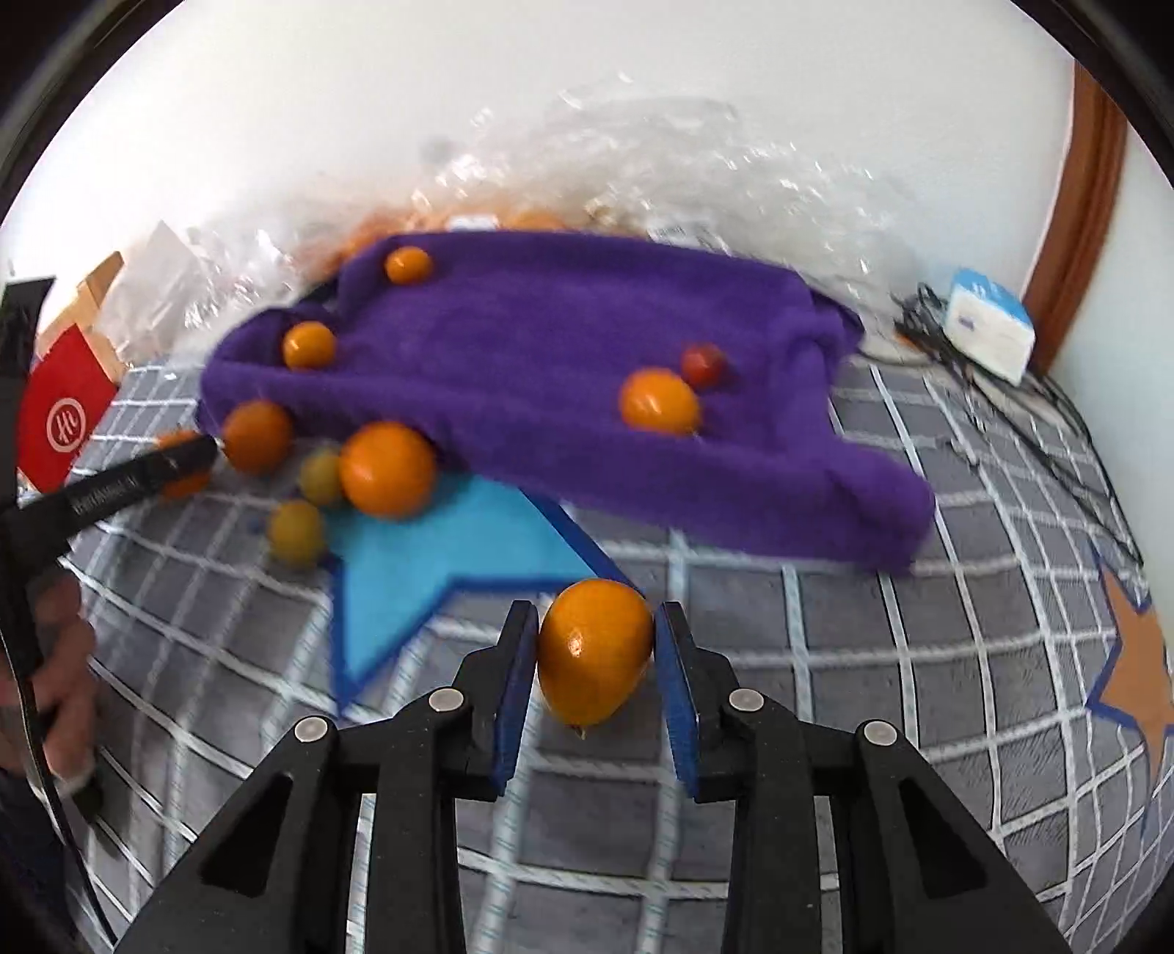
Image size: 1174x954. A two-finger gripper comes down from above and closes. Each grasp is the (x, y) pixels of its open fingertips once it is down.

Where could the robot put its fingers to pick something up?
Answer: [[266, 544], [344, 534]]

